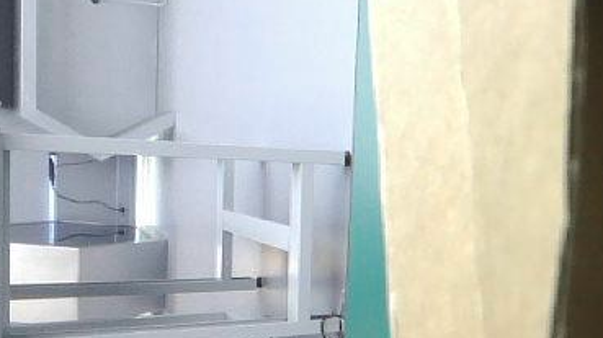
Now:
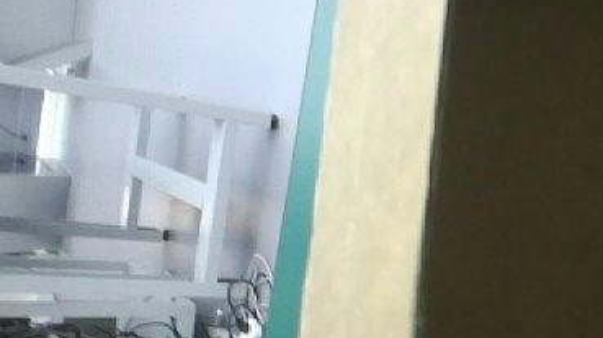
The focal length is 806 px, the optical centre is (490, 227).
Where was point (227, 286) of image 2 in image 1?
[320, 322]
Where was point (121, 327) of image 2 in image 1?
out of view
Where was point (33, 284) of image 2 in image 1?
out of view
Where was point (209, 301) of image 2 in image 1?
out of view
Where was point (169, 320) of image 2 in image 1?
out of view
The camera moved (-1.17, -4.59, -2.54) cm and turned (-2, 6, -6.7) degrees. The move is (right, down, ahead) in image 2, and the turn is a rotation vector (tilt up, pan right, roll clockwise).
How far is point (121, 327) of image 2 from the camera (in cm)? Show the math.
In image 1: out of view, so can't triangulate
Estimated depth ≈ 263.7 cm
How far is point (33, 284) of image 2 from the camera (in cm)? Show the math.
In image 1: out of view, so can't triangulate
Estimated depth ≈ 239.9 cm
